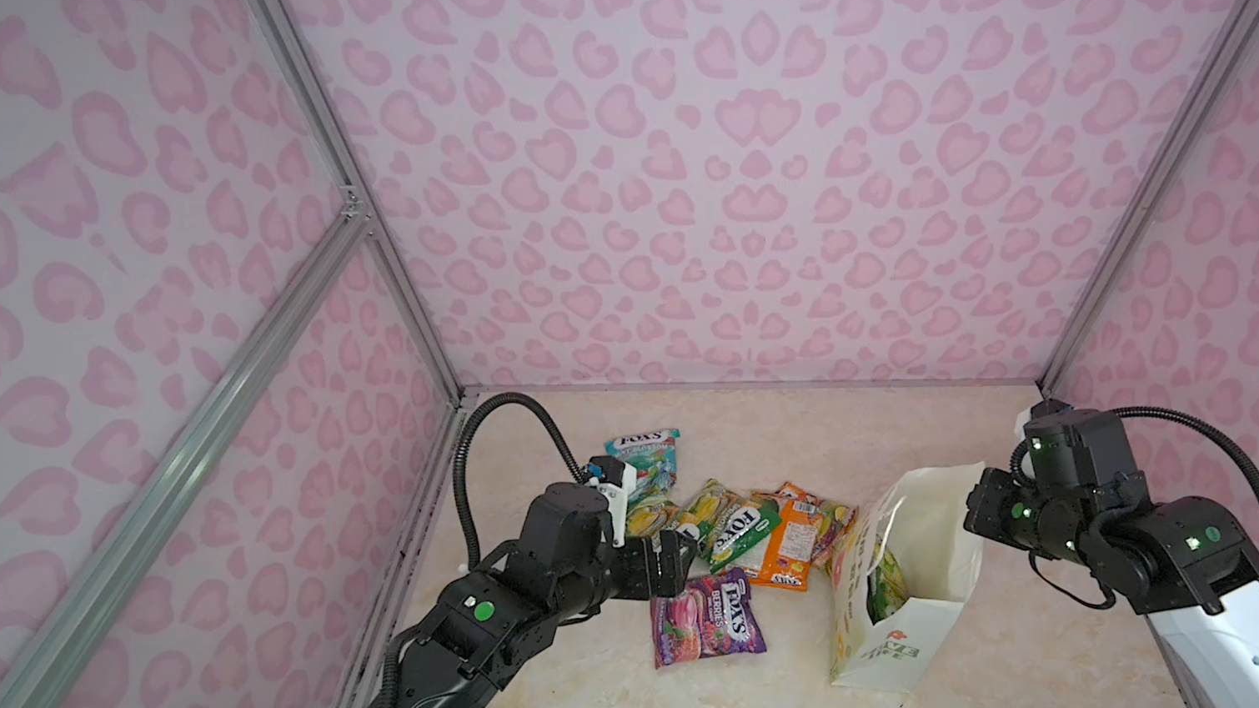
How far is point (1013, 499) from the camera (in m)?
0.585
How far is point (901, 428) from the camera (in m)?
1.180
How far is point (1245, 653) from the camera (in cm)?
40.2
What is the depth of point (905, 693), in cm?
85.7
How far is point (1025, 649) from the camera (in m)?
0.904
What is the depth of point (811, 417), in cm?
119.1
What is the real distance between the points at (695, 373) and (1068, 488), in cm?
82.9
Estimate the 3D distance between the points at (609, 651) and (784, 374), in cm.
63.1
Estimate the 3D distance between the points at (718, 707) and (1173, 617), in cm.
57.4
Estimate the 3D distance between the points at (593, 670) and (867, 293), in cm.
77.2
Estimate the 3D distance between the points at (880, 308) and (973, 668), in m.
0.619
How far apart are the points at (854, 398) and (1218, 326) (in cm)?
56.4
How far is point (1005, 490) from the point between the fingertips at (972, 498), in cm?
10.3
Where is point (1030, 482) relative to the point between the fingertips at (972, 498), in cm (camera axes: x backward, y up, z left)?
9.9, 2.4, -1.5
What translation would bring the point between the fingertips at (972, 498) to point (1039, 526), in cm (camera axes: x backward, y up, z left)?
16.0, -1.0, 0.7
